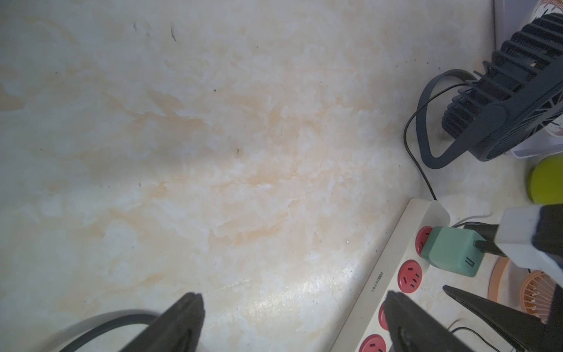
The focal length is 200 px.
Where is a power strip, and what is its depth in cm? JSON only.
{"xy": [364, 334], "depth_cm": 21.2}
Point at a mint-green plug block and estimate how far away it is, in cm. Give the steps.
Position in the image: (450, 252)
Endpoints: (447, 270), (459, 228)
Size in the image = sqrt((459 - 447)^2 + (270 - 228)^2) = 44 px
Actual size ≈ 4.4 cm
Distance = focal length * actual size / size in the image = 200 * 4.4 / 44 = 20.0 cm
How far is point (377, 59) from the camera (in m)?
0.238
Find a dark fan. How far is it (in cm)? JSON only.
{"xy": [509, 104], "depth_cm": 17.9}
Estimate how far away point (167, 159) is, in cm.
17.2
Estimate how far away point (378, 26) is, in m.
0.238
